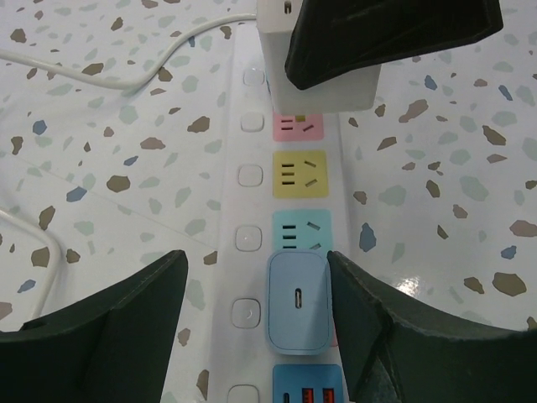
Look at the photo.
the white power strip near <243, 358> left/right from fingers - Left by 0.7 centimeters.
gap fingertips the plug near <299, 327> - 3.6 centimeters.
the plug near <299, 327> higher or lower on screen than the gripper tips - Lower.
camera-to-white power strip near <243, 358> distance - 16.5 centimeters.
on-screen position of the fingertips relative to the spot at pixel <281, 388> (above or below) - Above.
